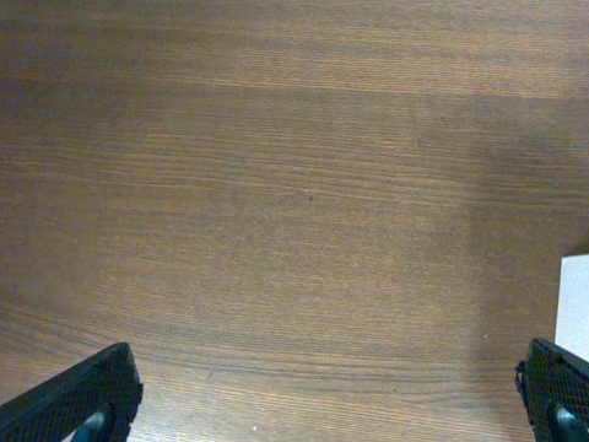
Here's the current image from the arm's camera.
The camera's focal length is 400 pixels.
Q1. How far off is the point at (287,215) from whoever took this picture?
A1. around 37.2 centimetres

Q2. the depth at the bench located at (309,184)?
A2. around 37.2 centimetres

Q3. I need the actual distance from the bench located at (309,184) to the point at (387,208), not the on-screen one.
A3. around 7.5 centimetres

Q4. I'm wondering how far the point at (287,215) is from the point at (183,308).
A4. around 12.9 centimetres

